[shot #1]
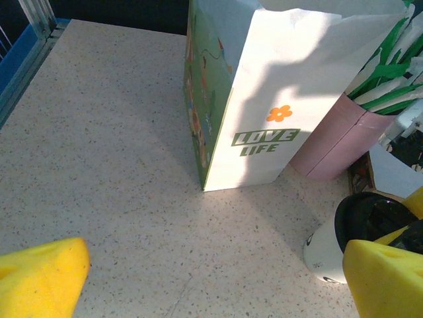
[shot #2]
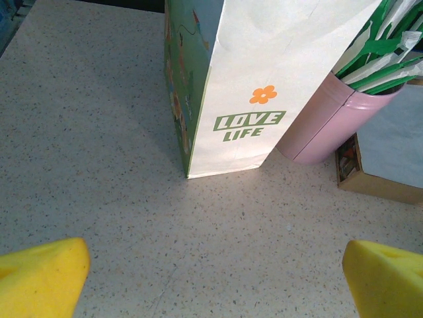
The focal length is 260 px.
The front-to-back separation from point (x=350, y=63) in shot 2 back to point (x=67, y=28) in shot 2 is 22.0 centimeters.
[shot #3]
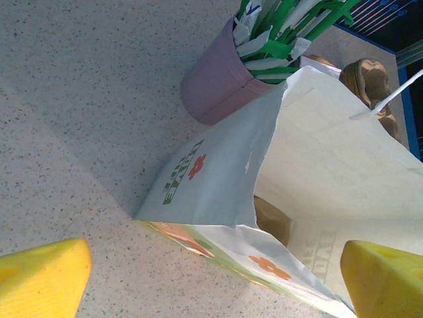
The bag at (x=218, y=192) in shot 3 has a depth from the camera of 16.1 centimeters.
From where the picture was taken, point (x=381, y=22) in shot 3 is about 66.4 centimeters away.
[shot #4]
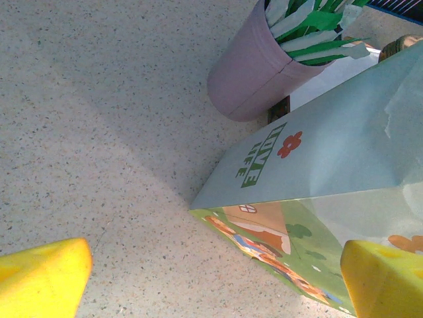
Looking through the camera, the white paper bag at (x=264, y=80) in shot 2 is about 21.0 centimeters away.
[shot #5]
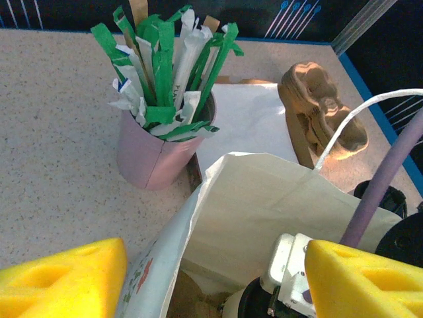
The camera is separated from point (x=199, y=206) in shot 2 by 34.0 centimeters.
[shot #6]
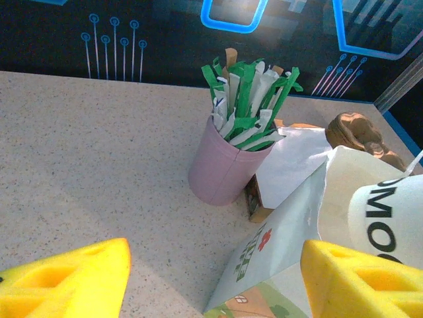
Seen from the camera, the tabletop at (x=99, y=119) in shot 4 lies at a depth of 32.1 centimeters.
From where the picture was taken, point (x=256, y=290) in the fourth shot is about 34.5 centimeters away.
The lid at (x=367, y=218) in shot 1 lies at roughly 23.3 centimeters from the camera.
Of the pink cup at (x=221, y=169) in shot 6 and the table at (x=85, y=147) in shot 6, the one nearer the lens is the pink cup.
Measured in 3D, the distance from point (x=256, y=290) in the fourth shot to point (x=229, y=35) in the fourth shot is 39.1 centimeters.
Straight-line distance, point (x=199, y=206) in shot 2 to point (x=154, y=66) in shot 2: 26.1 centimeters.
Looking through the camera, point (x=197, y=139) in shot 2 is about 26.7 centimeters away.
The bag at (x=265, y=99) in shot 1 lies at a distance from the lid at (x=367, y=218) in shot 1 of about 14.3 centimeters.
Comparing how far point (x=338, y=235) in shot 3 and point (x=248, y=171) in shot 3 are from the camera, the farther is point (x=338, y=235) in shot 3.
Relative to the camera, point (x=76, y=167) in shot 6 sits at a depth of 42.8 centimeters.
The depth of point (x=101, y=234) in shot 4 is 29.4 centimeters.
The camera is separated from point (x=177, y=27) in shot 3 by 43.1 centimeters.
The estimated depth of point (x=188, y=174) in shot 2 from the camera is 34.1 centimeters.
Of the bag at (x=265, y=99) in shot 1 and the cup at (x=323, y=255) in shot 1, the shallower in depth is the bag.
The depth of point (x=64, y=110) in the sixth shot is 49.1 centimeters.
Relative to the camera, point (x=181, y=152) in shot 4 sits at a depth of 35.1 centimeters.
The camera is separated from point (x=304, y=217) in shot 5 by 21.3 centimeters.
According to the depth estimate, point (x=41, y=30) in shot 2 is 45.1 centimeters from the camera.
